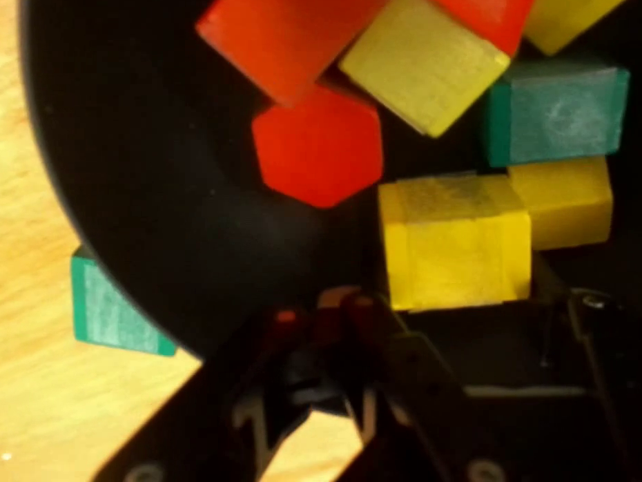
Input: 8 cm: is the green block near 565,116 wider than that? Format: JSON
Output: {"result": false}
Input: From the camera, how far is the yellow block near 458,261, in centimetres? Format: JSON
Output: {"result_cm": 14.0}
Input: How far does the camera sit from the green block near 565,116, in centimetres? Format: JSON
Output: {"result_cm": 13.8}
